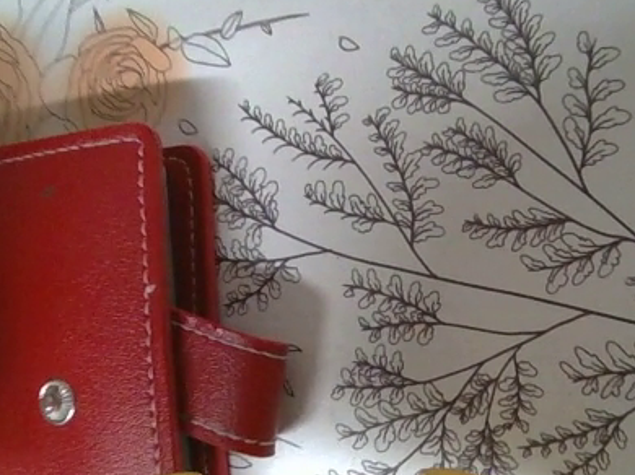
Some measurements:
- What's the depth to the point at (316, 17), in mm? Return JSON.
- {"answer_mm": 125}
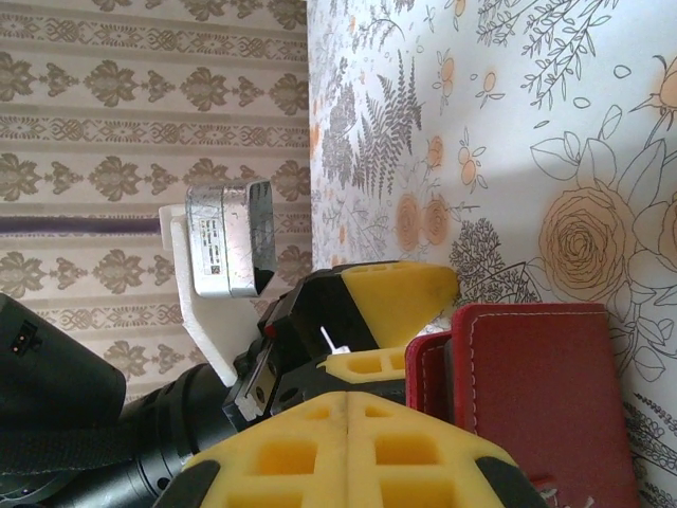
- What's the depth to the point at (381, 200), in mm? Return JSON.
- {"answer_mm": 328}
